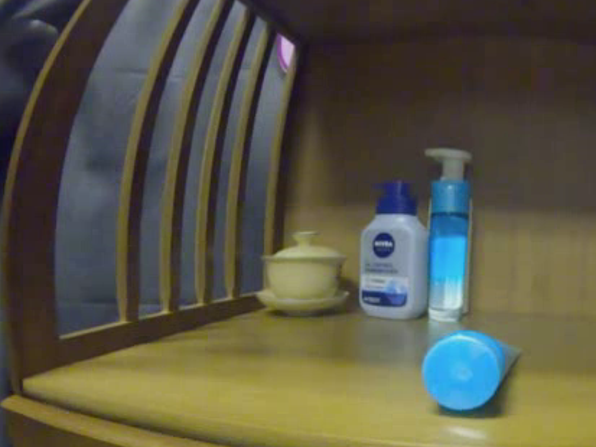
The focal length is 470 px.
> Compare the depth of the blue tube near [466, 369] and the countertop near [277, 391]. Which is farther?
countertop
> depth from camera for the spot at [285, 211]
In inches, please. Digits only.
22.7
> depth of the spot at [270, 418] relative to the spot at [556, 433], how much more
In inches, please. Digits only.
1.6
